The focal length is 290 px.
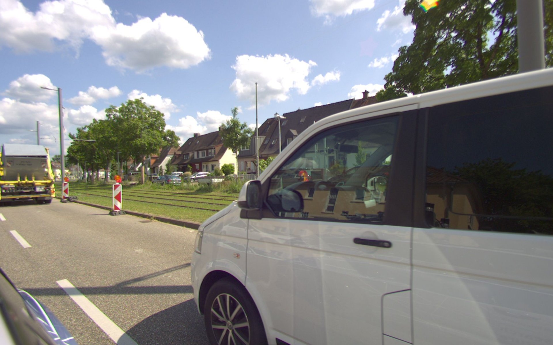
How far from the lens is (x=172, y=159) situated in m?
66.4

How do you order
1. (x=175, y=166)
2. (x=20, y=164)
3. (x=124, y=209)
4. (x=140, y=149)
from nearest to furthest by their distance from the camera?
(x=124, y=209)
(x=20, y=164)
(x=140, y=149)
(x=175, y=166)

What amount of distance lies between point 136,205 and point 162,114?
25.9 m

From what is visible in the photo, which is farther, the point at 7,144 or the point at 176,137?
the point at 176,137

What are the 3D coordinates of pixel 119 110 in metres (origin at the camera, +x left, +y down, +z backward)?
(18.46, -7.16, -34.70)

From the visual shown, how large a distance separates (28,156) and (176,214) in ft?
45.8

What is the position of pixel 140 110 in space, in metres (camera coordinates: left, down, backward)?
(16.88, -7.64, -36.82)

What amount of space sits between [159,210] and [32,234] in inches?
177

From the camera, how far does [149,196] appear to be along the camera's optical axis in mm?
22118

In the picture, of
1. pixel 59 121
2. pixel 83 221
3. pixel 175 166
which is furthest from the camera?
pixel 175 166

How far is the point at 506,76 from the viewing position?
4.11ft

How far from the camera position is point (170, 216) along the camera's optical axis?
948 centimetres

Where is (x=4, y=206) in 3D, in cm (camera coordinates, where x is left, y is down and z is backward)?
(1399, 179, -1501)

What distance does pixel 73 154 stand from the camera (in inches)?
2669

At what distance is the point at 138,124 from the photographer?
34.4m

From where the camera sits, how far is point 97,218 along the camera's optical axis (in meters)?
10.7

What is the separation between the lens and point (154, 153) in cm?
3458

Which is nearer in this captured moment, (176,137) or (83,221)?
(83,221)

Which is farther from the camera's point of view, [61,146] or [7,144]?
[61,146]

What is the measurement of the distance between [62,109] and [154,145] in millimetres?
11453

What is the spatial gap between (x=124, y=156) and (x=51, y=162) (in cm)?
3057

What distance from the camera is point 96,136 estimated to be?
51926 mm

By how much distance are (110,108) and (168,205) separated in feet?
87.1
